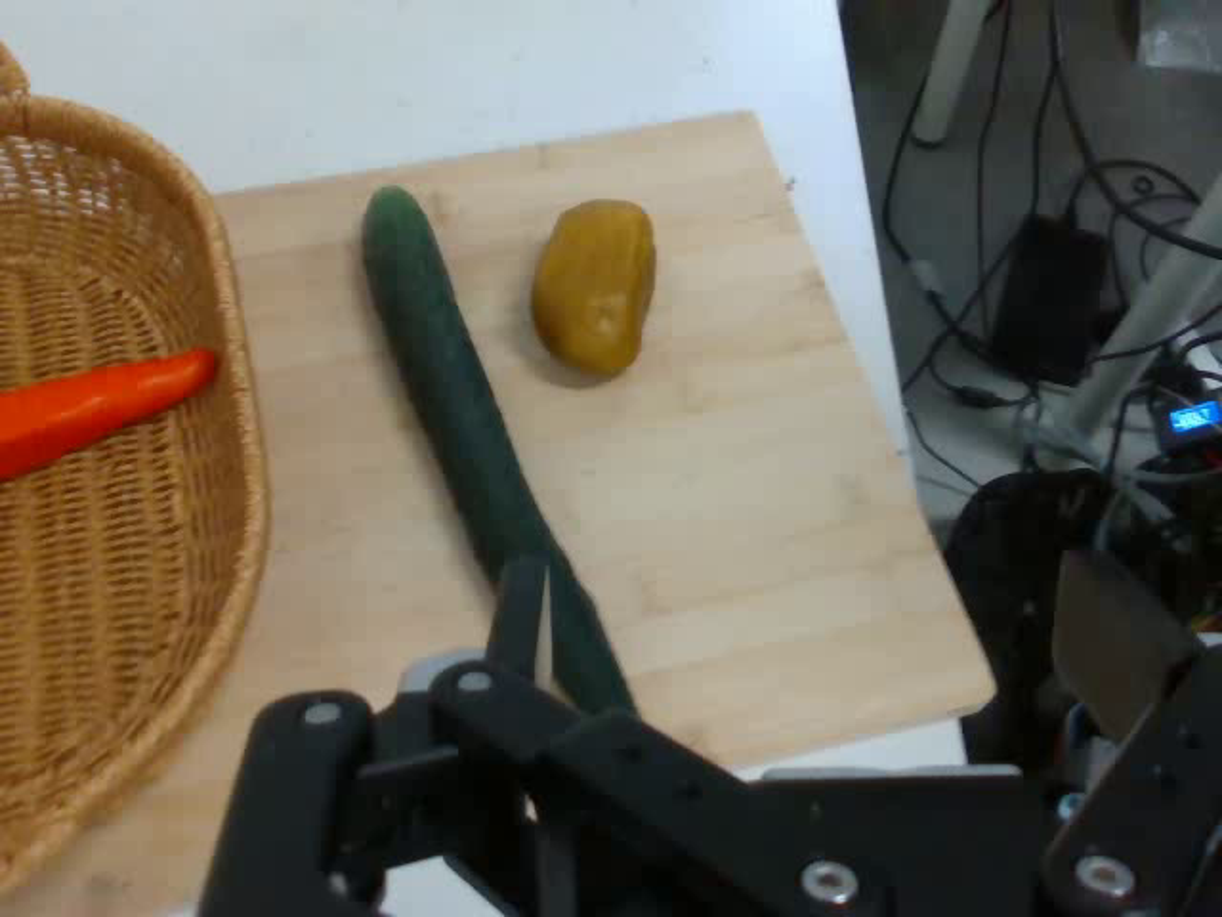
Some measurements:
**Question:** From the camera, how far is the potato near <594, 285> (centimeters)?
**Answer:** Roughly 54.2 centimeters from the viewpoint.

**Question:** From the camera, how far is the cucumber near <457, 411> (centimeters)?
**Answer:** Roughly 52.1 centimeters from the viewpoint.

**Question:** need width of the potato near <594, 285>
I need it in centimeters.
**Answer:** 5.8 centimeters or so.

